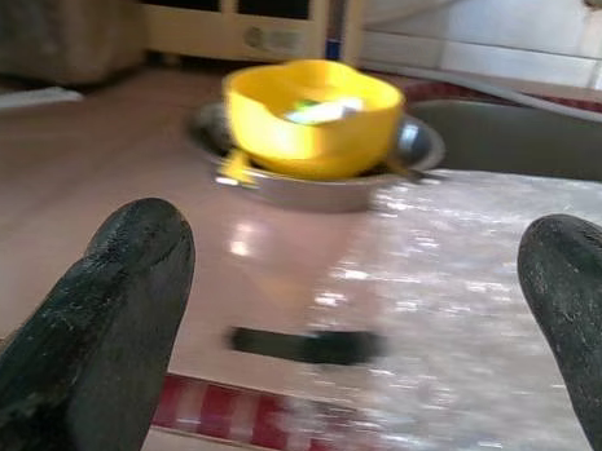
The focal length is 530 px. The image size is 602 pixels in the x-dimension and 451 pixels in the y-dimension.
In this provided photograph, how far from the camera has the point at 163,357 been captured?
0.09 m

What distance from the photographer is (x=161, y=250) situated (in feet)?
0.28

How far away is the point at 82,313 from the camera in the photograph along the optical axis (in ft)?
0.22

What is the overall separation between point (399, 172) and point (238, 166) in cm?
9.0

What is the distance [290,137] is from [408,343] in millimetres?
130

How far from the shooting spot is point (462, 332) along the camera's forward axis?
191mm

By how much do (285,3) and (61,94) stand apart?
0.702 feet

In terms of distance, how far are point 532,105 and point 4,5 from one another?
512mm

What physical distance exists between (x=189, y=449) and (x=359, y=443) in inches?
2.35

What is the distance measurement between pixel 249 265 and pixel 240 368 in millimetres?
67

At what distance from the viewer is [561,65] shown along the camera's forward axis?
61.8 cm

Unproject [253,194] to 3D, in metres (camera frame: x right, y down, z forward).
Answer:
(-0.029, -0.019, 0.314)

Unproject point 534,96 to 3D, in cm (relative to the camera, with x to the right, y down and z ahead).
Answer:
(26.5, -14.7, 57.2)

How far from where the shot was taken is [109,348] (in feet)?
0.22

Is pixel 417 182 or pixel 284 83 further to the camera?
pixel 284 83

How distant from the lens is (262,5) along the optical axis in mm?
484

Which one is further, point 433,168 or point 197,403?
point 433,168

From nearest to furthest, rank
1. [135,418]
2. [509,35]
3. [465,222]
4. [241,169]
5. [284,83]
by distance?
[135,418]
[465,222]
[241,169]
[284,83]
[509,35]

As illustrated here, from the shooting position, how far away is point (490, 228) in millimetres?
232

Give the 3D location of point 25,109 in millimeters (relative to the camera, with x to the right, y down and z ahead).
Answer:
(-216, -92, 413)

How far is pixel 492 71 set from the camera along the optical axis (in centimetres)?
63.4

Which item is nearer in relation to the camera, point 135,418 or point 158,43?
point 135,418

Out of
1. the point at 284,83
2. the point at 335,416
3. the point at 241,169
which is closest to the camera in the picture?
the point at 335,416
